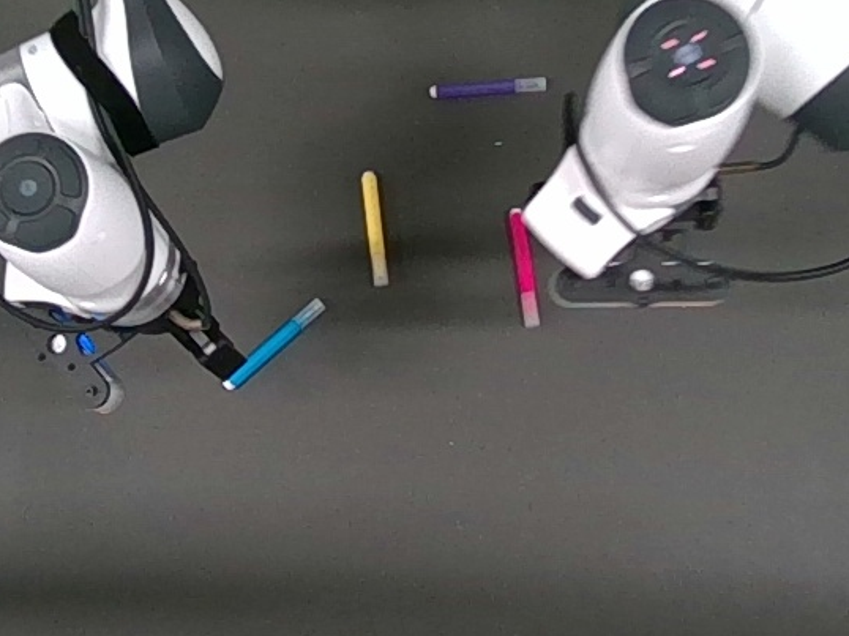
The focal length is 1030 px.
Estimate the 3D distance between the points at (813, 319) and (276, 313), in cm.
56.2
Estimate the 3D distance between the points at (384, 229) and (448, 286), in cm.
9.5
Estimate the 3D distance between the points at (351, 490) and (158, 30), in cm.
55.6
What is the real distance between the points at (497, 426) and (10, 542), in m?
0.498
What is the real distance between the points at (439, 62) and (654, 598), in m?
0.625
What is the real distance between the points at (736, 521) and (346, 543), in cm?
38.1
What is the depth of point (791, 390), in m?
1.046
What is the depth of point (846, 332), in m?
1.062
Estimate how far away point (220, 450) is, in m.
1.050
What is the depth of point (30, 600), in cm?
100.3
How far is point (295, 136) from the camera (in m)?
1.171
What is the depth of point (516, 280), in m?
1.097
